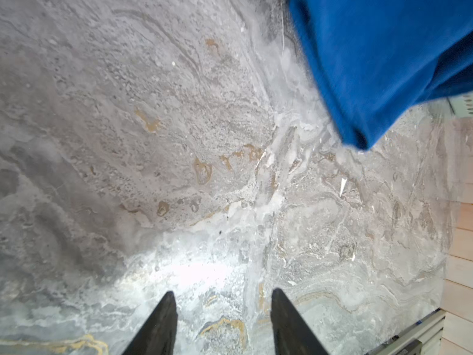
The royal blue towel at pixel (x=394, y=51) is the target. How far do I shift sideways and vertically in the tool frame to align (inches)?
right 5.2 in; up 4.0 in
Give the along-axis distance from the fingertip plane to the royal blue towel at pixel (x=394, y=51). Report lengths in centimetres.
11.9 cm
